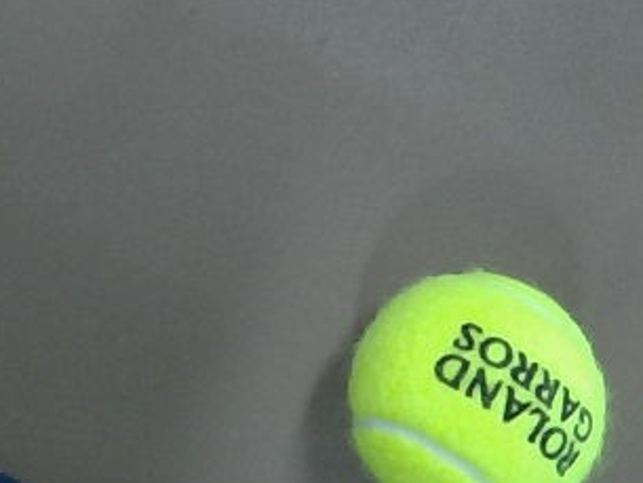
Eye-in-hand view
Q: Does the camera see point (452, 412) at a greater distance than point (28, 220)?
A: no
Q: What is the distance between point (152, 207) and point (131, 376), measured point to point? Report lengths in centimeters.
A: about 5.2 centimetres
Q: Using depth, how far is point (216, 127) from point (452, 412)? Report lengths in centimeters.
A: about 11.4 centimetres
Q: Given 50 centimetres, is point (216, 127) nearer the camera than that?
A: yes
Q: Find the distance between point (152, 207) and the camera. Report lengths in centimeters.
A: about 29.8 centimetres
